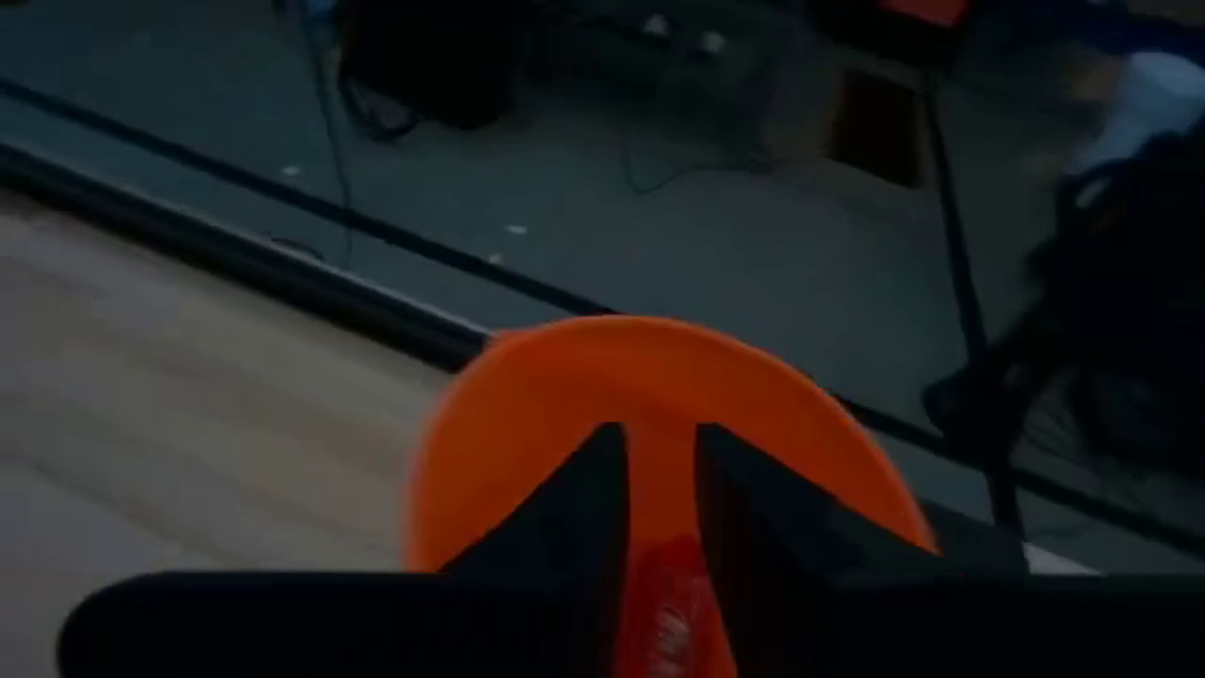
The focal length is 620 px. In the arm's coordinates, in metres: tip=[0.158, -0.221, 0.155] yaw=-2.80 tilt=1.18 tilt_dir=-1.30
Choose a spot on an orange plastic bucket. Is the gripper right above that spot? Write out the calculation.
Orange plastic bucket: pixel (650, 373)
Where the gripper would land: below the picture
Offset right in the picture ≈ 0.017 m
Offset up in the picture ≈ 0.093 m
Picture right, in the arm's axes = (cos(yaw), sin(yaw)) = (cos(-2.80), sin(-2.80)) = (-0.942, -0.335)
Picture up, in the arm's axes = (-sin(yaw), cos(yaw)) = (0.335, -0.942)
Move = offset right × picture right + offset up × picture up = 0.017 × (-0.942, -0.335) + 0.093 × (0.335, -0.942) = (0.015, -0.093) m
Goal = tip + move = (0.158, -0.221) + (0.015, -0.093) = (0.173, -0.314) m
Distance to move = √(0.015² + (-0.093)²) = 0.094 m
Lined up (within 0.02 m)? 0.094 ≥ 0.02, so no
